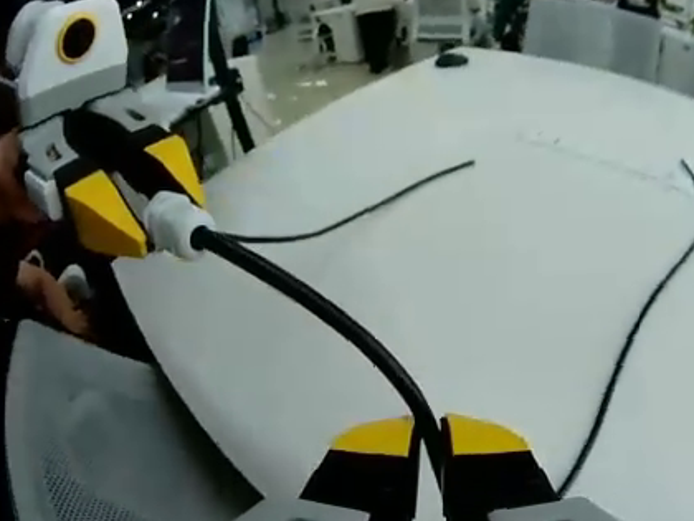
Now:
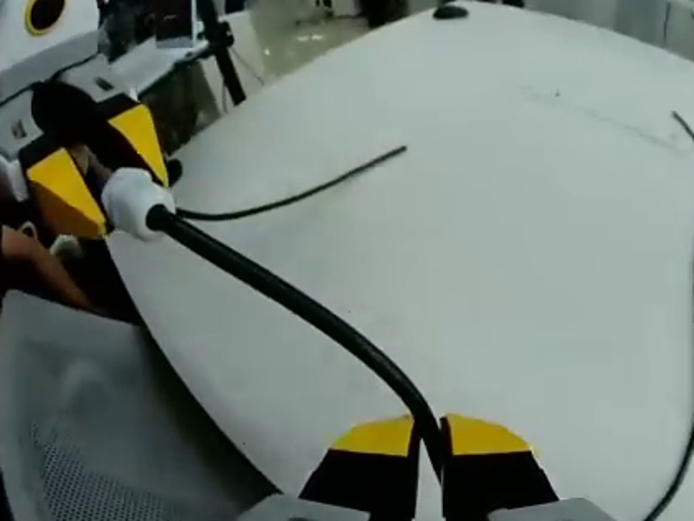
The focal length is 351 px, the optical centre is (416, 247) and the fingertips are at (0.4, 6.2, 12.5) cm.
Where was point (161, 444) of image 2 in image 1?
[172, 481]
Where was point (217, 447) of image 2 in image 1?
[228, 482]
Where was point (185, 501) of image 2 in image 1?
out of view
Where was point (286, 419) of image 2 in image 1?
[294, 444]
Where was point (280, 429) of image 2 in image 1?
[289, 457]
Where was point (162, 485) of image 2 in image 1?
[172, 515]
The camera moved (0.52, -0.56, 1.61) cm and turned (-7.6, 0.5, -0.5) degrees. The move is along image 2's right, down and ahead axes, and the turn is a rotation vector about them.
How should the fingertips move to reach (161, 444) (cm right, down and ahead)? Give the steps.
Same point in image 1: (172, 481)
Lens distortion: too large to triangulate
Depth by eye ≈ 19.1 cm
Right of the camera ≈ -20.5 cm
Down from the camera ≈ 15.8 cm
Offset = (right, down, depth) − fingertips = (-20.5, 15.8, 19.1) − (0.4, 6.2, 12.5) = (-20.9, 9.6, 6.6) cm
Is that point where the fingertips would close? no
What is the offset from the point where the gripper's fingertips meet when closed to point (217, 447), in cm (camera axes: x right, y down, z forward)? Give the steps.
Same point in image 1: (228, 482)
Lens distortion: too large to triangulate
Depth by eye ≈ 21.6 cm
Right of the camera ≈ -16.2 cm
Down from the camera ≈ 16.2 cm
Offset = (right, down, depth) − fingertips = (-16.2, 16.2, 21.6) − (0.4, 6.2, 12.5) = (-16.6, 10.0, 9.1) cm
Is that point where the fingertips would close? no
